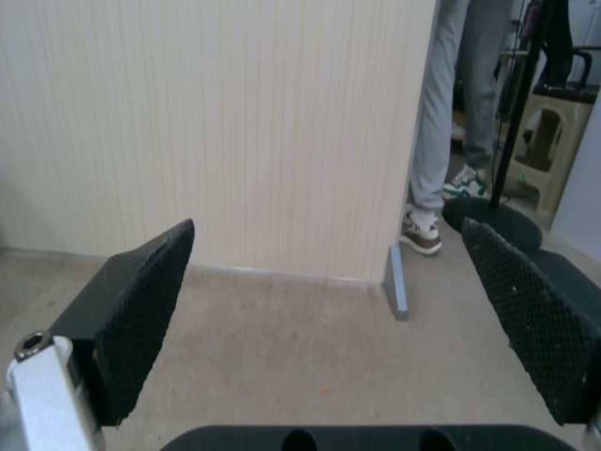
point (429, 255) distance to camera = 44.4 inches.
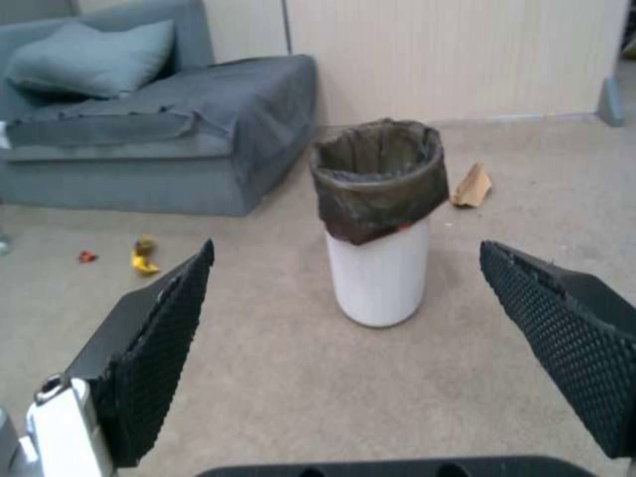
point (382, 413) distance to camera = 20.7 inches.
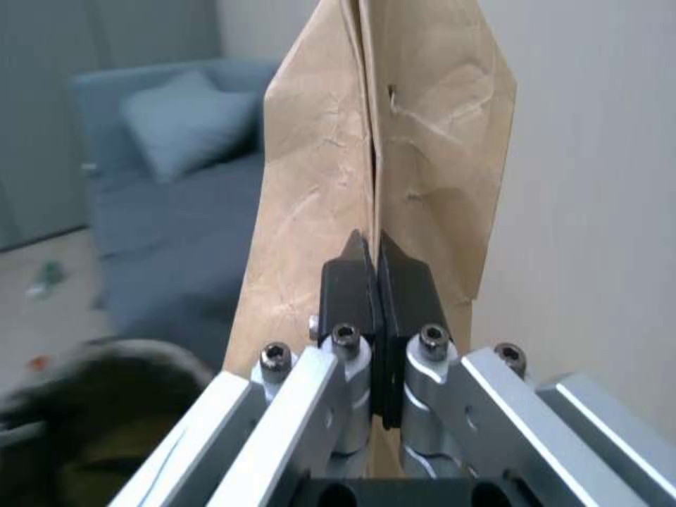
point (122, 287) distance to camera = 29.3 inches.
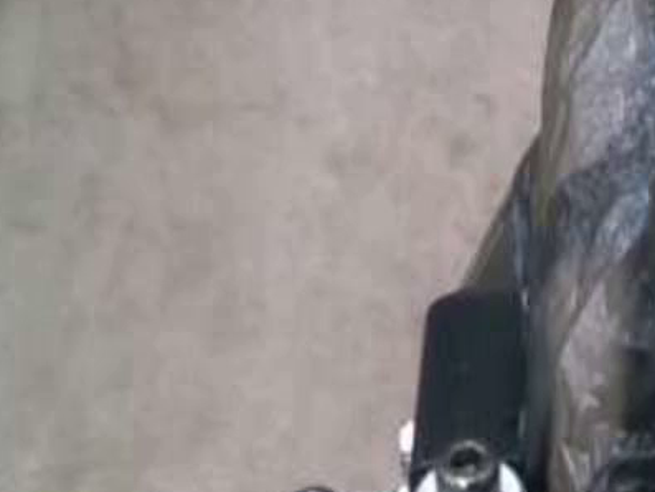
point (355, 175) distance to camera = 29.8 inches.
